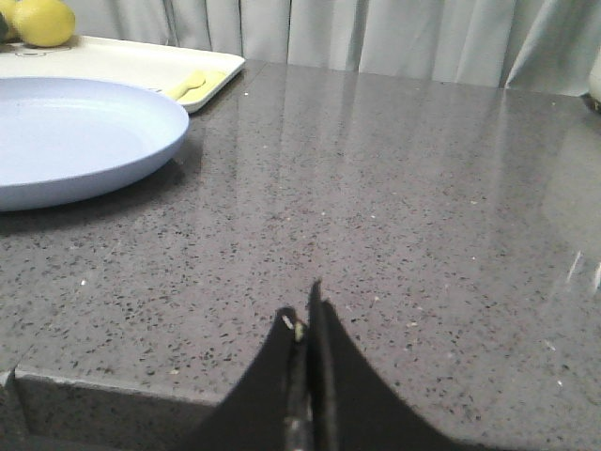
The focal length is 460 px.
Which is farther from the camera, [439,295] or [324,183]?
[324,183]

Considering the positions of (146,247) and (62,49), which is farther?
(62,49)

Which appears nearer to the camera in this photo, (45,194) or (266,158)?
(45,194)

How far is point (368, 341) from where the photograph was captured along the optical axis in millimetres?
214

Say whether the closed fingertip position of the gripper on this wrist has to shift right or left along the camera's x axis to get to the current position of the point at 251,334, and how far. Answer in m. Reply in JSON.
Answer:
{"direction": "left", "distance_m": 0.024}

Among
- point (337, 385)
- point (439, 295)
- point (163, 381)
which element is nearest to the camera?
point (337, 385)

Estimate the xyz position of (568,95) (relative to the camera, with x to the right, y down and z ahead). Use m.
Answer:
(0.418, -0.184, 0.719)

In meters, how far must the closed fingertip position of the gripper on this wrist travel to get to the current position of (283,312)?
0.01

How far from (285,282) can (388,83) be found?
1.673 feet

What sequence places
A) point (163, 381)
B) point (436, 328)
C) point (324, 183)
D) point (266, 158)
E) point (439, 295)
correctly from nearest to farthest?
point (163, 381) → point (436, 328) → point (439, 295) → point (324, 183) → point (266, 158)

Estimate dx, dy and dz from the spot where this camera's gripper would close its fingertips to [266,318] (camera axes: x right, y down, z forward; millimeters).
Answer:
(-18, 18, 104)

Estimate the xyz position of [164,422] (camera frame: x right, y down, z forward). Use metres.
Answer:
(-0.052, 0.082, 0.184)

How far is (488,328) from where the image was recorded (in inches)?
9.03

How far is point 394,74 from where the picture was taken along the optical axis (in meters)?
0.72

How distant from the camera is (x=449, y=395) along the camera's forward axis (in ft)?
0.63

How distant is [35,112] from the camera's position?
411mm

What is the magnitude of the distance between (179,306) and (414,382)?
11.2cm

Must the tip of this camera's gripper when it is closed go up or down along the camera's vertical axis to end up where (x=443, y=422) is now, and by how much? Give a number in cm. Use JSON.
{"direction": "down", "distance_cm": 4.8}

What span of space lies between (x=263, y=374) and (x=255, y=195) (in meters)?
0.25

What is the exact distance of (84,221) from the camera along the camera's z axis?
0.28 meters

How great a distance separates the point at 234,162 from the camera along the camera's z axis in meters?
0.38

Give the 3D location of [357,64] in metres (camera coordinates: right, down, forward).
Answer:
(0.094, -0.237, 0.731)

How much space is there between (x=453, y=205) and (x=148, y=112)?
0.878 feet

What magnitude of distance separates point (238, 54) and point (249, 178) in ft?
1.47

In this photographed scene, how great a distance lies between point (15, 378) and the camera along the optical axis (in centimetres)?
18.2

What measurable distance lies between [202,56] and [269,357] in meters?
0.65

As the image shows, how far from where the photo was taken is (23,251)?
0.822ft
